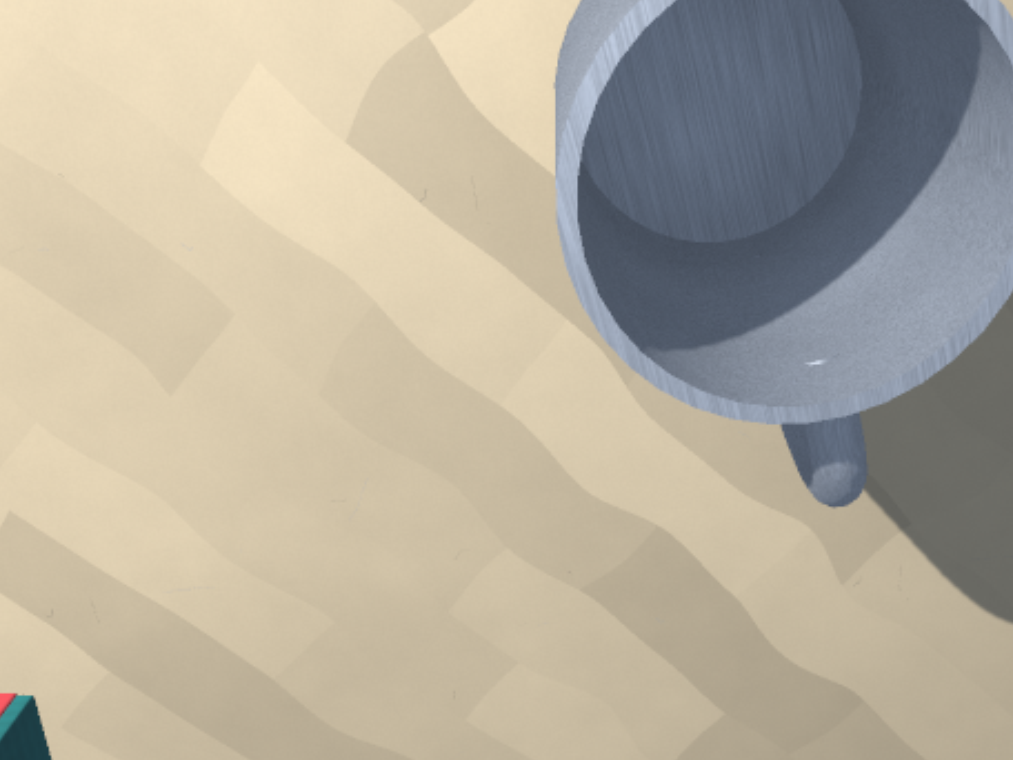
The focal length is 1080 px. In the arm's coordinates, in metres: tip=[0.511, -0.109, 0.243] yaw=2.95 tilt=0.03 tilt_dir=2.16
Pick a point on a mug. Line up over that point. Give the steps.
Mug: at (796, 172)
Spot straight below the gripper: (567, 253)
Error right in the picture ≈ 0.053 m
Error up in the picture ≈ 0.019 m
Picture right, in the arm's axes = (cos(yaw), sin(yaw)) = (cos(2.95), sin(2.95)) = (-0.982, 0.190)
Picture up, in the arm's axes = (-sin(yaw), cos(yaw)) = (-0.190, -0.982)
Move = error right × picture right + error up × picture up = 0.053 × (-0.982, 0.190) + 0.019 × (-0.190, -0.982) = (-0.056, -0.009) m
Target = tip + move = (0.511, -0.109) + (-0.056, -0.009) = (0.455, -0.118) m
Length of the move = √((-0.056)² + (-0.009)²) = 0.057 m
Lined up to begin with (within 0.02 m)? 0.057 ≥ 0.02, so no
